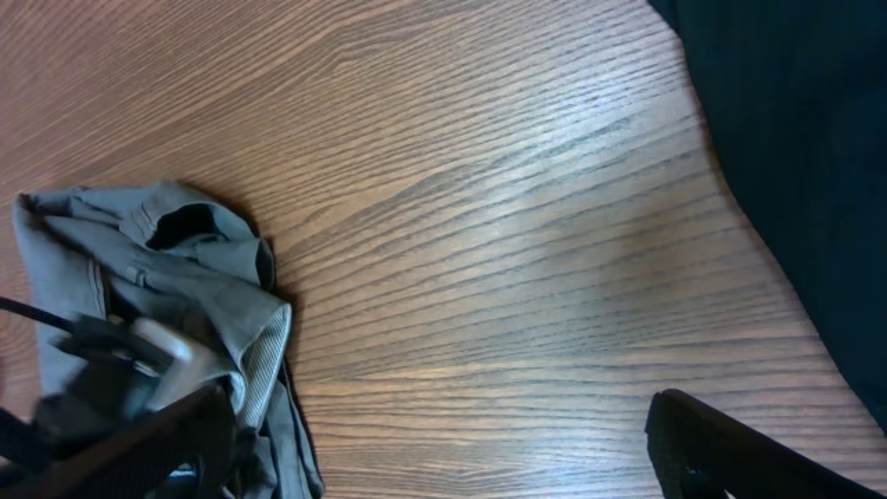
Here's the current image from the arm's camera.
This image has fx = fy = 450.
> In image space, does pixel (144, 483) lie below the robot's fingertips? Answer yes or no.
Yes
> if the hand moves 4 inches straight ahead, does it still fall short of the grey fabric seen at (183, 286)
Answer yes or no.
Yes
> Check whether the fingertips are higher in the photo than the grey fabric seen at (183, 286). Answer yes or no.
No
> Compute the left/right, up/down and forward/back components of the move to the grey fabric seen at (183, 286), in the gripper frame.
Left: 181 millimeters, then down: 84 millimeters, then forward: 202 millimeters
